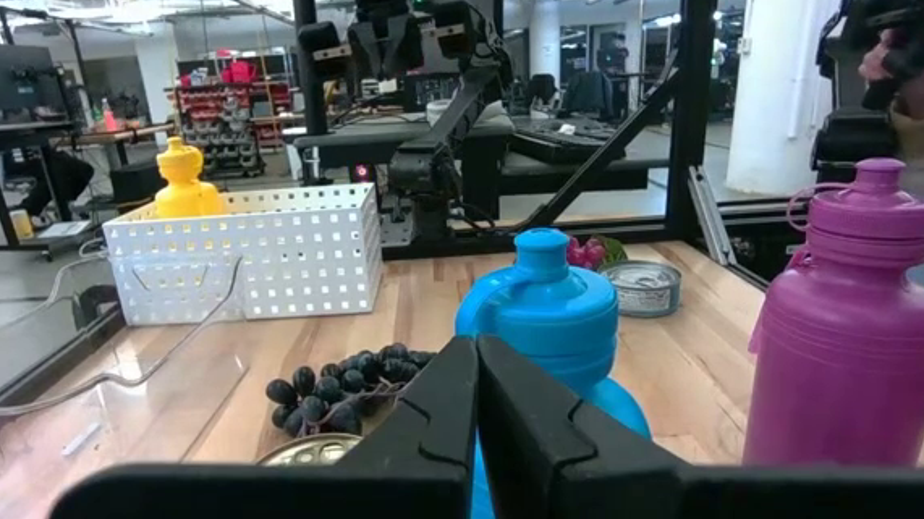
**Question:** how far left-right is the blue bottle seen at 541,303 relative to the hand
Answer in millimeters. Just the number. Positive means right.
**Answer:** 27

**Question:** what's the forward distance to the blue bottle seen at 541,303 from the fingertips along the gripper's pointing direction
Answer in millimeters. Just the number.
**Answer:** 63

